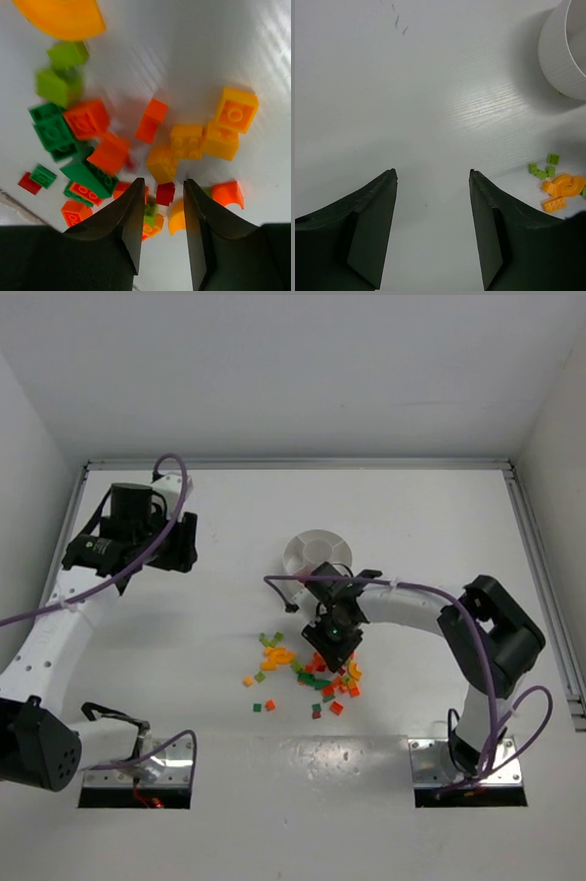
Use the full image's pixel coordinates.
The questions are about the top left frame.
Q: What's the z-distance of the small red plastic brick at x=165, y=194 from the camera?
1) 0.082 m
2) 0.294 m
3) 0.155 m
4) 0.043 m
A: 3)
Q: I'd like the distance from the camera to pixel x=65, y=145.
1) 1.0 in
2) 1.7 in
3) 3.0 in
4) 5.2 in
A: 4)
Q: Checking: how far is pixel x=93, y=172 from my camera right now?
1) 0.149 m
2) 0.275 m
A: 1)
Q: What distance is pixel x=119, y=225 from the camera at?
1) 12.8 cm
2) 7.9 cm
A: 2)
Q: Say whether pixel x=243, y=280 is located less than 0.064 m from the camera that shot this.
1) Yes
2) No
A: 1)
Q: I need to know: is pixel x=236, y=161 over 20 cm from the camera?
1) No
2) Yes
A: 1)
